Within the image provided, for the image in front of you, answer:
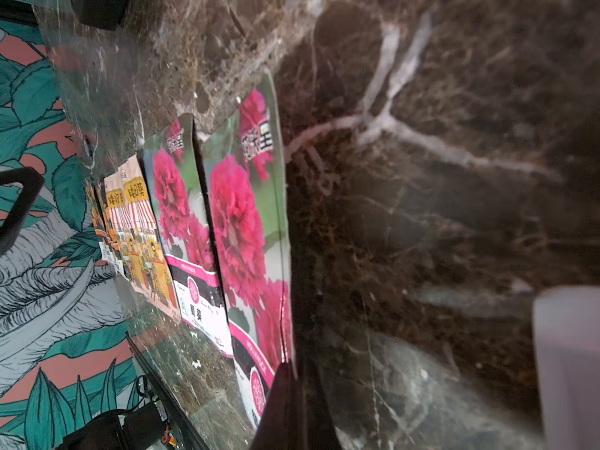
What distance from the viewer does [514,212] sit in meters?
0.065

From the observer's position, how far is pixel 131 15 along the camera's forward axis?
0.637 ft

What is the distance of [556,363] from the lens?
6.6 centimetres

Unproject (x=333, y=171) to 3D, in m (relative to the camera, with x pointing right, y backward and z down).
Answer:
(0.013, -0.100, -0.019)

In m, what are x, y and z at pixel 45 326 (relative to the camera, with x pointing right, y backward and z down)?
(-0.594, -0.560, 0.221)

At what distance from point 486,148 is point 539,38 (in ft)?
0.072

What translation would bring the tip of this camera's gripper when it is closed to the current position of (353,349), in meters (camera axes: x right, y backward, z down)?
(0.026, -0.018, -0.001)

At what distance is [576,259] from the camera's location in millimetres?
60

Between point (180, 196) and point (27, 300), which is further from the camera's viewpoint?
point (27, 300)

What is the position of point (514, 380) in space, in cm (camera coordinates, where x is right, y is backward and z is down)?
(6.1, -7.3, 4.1)

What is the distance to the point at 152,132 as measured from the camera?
21.7cm

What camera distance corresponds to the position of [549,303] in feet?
0.209

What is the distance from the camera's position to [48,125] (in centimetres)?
55.5

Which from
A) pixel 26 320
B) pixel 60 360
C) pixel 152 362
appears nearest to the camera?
pixel 152 362

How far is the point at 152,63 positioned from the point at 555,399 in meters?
0.267

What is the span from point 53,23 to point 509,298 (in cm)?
63.6

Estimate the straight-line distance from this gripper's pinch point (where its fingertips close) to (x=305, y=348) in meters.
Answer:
0.042

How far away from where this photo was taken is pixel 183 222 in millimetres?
206

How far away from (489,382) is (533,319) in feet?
0.080

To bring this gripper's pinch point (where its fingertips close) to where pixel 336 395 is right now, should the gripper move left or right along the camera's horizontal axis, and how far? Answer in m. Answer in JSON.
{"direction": "right", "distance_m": 0.021}

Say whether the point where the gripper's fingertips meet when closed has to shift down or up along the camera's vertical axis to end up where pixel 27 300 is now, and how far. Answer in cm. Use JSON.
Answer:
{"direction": "down", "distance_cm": 10.5}

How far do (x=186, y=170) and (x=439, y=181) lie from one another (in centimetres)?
16.3

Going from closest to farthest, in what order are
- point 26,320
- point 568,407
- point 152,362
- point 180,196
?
1. point 568,407
2. point 180,196
3. point 152,362
4. point 26,320

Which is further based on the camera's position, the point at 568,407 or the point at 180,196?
the point at 180,196

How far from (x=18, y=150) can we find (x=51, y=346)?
42.0 centimetres

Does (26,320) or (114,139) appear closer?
(114,139)

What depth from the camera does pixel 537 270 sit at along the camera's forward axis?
6.5 cm
